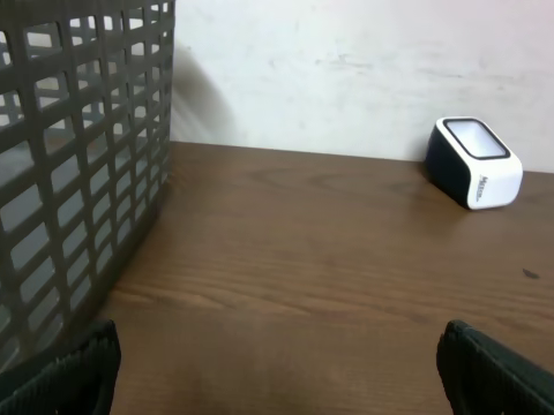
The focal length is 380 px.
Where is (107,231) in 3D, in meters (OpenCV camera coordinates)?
(-0.131, 0.018, 0.290)

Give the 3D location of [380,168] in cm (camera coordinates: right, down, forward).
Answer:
(16.1, -6.0, 58.7)

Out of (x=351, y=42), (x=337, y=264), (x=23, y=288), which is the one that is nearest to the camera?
(x=23, y=288)

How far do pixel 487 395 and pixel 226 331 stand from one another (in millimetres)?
247

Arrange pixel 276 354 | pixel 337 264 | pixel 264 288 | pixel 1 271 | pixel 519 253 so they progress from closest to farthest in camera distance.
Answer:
pixel 1 271 → pixel 276 354 → pixel 264 288 → pixel 337 264 → pixel 519 253

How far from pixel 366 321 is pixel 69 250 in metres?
0.23

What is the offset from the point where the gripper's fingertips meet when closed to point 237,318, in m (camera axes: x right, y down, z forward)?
(-0.032, 0.059, 0.216)

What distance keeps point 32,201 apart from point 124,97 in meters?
0.11

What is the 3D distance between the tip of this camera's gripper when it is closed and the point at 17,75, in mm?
158

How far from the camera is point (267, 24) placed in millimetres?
530

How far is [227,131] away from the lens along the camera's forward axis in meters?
0.61

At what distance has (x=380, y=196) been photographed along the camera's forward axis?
1.671ft

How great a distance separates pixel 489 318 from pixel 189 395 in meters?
0.26

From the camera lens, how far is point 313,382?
0.27 metres

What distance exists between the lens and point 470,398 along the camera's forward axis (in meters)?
0.08

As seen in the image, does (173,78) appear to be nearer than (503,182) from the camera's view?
No

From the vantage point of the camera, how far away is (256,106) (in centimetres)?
59.0

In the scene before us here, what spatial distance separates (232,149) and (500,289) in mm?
418

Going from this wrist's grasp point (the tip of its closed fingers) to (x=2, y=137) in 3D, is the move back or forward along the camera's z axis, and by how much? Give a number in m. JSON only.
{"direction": "forward", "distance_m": 0.064}

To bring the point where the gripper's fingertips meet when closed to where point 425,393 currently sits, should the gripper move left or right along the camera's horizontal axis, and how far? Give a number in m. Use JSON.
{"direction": "right", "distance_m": 0.107}

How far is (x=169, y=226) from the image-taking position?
1.366 feet

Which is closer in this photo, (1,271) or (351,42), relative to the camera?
(1,271)

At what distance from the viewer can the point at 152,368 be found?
26.7 cm

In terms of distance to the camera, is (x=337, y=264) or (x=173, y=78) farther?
(x=173, y=78)

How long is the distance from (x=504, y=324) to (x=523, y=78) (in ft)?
1.32

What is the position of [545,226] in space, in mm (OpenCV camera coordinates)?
(343, 24, 475)

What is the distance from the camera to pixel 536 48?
52.8cm
